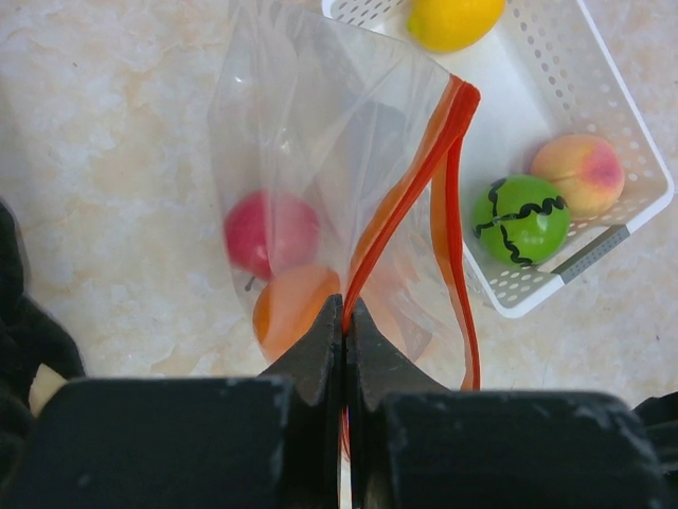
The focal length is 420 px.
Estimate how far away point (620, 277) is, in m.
0.456
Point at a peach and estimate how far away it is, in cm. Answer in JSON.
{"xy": [580, 163], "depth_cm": 36.7}
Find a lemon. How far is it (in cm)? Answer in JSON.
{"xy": [443, 25], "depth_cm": 35.5}
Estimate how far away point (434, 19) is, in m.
0.352
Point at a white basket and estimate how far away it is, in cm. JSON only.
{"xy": [545, 73], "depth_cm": 40.2}
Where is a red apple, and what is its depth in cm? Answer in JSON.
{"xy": [281, 220], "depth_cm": 30.5}
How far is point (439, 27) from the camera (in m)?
0.356
